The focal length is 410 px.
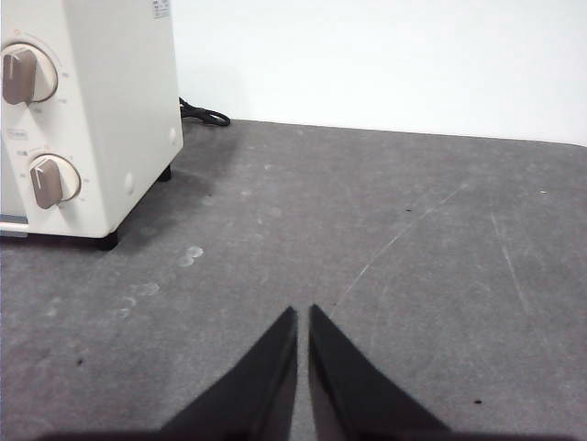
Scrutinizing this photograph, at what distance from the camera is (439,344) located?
29.5cm

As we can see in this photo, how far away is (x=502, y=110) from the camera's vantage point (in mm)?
694

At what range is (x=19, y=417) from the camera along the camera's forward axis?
0.226 m

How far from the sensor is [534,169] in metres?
0.608

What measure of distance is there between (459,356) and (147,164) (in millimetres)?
310

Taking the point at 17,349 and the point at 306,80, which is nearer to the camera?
the point at 17,349

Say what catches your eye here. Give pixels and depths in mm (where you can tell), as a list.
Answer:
- black power cord (204,114)
- oven (87,110): 282 mm

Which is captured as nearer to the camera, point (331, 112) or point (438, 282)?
point (438, 282)

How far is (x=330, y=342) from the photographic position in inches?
3.79

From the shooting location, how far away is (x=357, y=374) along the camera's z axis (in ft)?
0.268

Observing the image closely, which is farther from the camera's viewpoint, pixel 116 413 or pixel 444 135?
pixel 444 135

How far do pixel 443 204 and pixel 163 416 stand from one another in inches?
14.72

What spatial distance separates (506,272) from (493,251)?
3.4cm

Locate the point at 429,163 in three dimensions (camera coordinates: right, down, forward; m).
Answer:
(0.185, -0.080, 0.597)

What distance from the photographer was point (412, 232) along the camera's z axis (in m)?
0.426

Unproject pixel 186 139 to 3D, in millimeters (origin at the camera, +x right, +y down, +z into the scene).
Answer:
(-168, -118, 609)

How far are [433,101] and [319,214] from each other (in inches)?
14.45

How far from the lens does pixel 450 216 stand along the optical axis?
1.515ft
